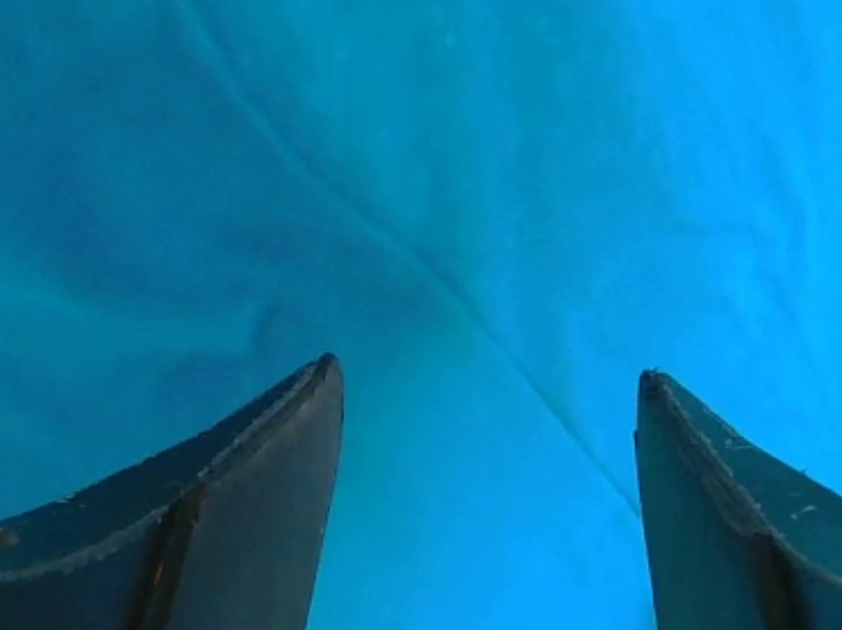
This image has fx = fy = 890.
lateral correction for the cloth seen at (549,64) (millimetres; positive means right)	11
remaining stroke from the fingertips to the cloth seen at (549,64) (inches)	3
